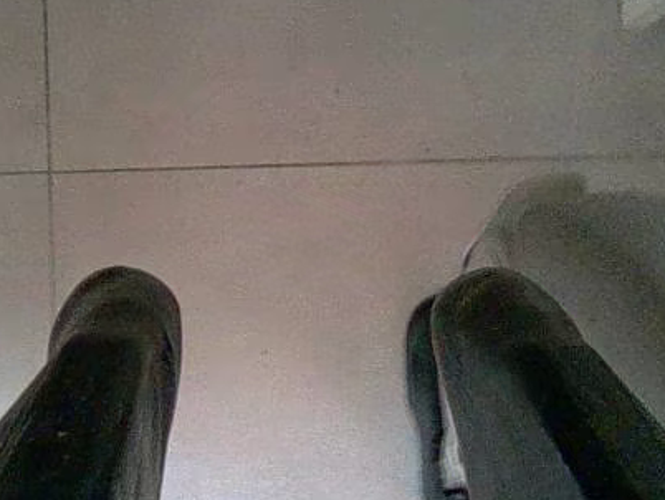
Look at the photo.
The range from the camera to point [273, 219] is 0.581 m.
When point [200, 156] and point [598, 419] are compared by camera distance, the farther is point [200, 156].
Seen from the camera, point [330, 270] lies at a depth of 0.584 m.
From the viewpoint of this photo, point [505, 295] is 0.095 m away.
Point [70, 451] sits 0.059 m from the camera.
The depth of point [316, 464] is 0.588 m.
